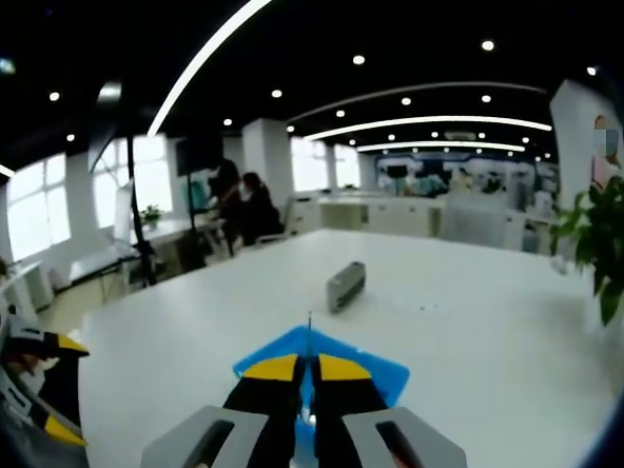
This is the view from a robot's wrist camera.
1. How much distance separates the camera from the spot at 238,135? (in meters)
4.421m or so.
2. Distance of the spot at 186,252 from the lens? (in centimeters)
That's 256.3cm.
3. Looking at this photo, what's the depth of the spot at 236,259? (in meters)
The camera is 0.811m from the spot at 236,259.
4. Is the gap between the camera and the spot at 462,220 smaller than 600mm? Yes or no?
no
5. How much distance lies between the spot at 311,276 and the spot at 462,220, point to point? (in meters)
The distance is about 1.200m.
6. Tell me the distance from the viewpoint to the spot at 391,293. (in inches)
Approximately 18.8in.
